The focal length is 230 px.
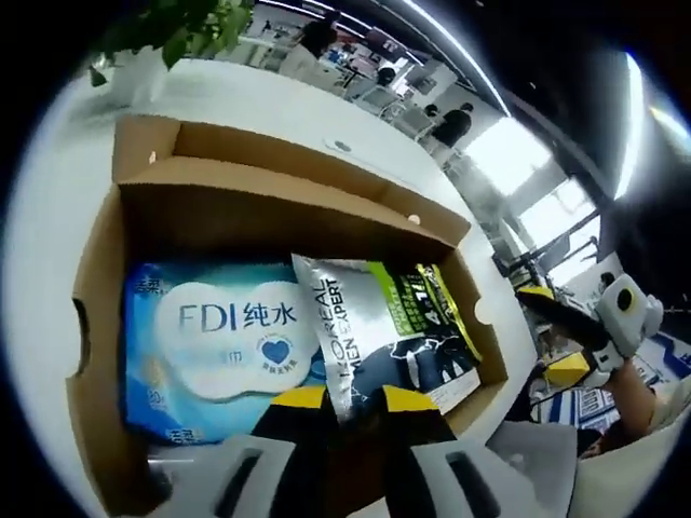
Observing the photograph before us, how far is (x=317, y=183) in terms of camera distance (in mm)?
262

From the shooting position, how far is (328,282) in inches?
5.91

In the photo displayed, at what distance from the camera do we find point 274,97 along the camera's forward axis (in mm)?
404

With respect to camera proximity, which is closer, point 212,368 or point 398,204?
point 212,368

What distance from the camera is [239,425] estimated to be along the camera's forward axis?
0.092 meters

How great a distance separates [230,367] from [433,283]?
7.51 inches

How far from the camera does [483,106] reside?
3.451 metres

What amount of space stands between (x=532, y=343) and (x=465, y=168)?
4311 mm

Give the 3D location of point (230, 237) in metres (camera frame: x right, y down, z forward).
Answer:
(-0.077, -0.026, 0.122)

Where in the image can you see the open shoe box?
(92,281)

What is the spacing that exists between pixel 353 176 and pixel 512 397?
1.692ft

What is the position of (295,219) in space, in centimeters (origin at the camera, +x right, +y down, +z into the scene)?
(-3.7, -3.7, 13.1)

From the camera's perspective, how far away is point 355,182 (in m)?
0.295

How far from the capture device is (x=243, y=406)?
9.8cm

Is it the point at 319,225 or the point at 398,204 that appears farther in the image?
the point at 398,204

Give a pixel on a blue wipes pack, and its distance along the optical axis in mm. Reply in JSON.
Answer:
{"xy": [211, 335], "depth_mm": 106}

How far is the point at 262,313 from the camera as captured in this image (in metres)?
0.129

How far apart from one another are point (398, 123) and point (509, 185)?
8.748 feet

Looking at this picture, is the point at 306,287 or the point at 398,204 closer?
the point at 306,287
